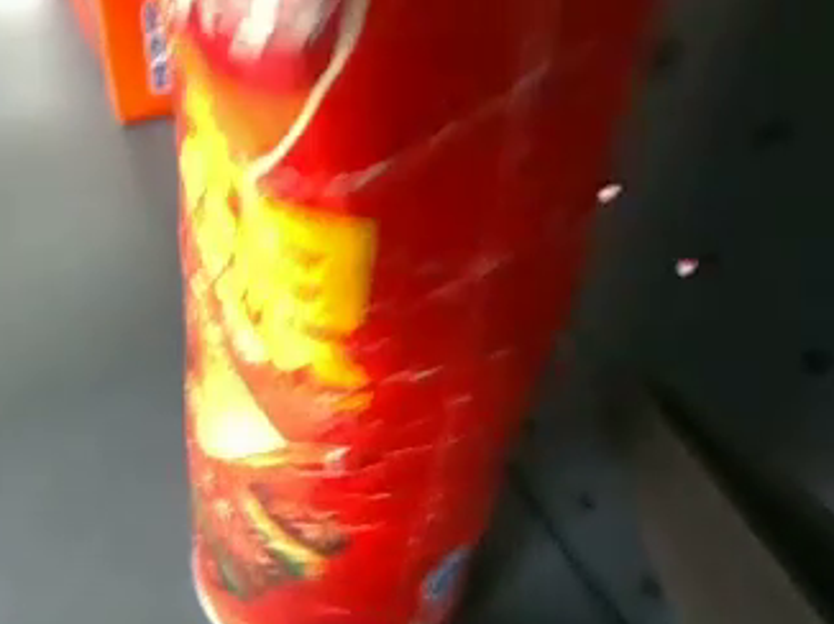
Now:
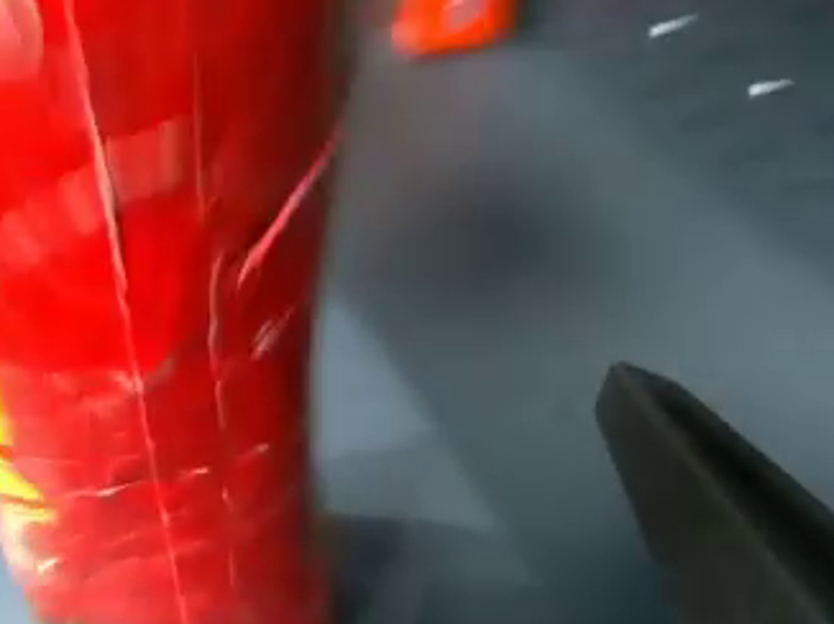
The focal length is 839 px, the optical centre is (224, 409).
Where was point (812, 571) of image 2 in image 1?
on the gripper
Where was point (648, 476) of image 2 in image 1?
on the gripper
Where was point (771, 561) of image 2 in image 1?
on the gripper
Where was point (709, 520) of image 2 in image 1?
on the gripper
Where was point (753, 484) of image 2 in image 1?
on the gripper
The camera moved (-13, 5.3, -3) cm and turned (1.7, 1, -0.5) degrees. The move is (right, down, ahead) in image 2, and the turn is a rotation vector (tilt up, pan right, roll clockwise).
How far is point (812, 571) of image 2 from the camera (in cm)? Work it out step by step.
In image 1: it moves with the camera, so can't triangulate
Estimated depth ≈ 8.4 cm
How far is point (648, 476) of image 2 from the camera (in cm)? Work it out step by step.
In image 1: it moves with the camera, so can't triangulate
Estimated depth ≈ 10.9 cm
